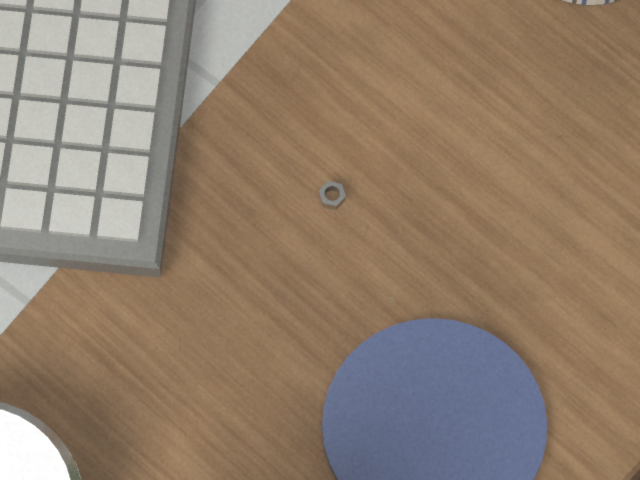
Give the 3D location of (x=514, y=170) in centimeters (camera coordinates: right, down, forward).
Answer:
(7.8, -2.8, 115.3)

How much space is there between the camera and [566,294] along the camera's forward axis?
1134mm

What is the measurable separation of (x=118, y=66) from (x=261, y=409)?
15.1 cm

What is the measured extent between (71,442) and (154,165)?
4.51 inches

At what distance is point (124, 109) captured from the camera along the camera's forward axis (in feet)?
3.754

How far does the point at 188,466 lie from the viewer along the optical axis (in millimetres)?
1108

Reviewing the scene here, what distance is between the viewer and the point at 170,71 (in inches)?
45.29

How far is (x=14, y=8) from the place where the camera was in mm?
1159

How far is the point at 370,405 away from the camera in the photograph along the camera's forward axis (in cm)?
111.3

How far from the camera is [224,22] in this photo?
1173 mm

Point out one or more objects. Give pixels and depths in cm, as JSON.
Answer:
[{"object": "nut", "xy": [332, 187], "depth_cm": 114.6}]

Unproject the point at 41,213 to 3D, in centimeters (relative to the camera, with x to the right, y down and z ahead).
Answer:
(-10.9, -1.0, 112.5)

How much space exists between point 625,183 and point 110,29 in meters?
0.215

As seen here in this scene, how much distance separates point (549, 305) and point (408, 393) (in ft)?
0.222

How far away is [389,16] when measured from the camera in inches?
46.30
